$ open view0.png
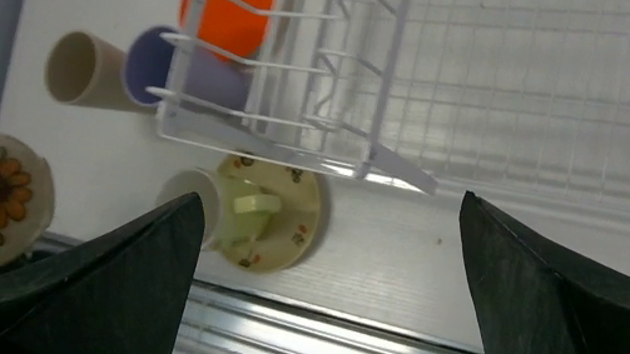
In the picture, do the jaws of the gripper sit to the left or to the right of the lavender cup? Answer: right
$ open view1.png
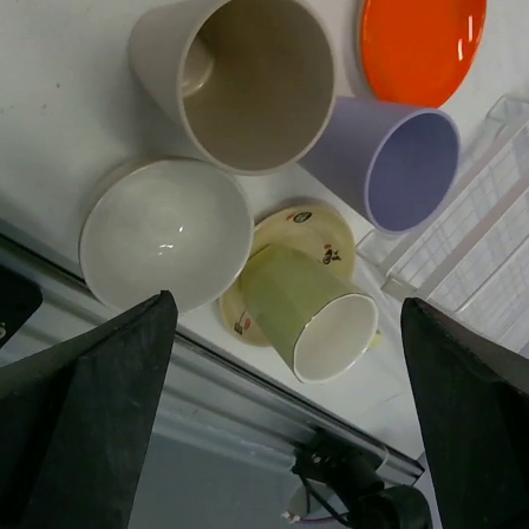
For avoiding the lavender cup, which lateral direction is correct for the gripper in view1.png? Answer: left
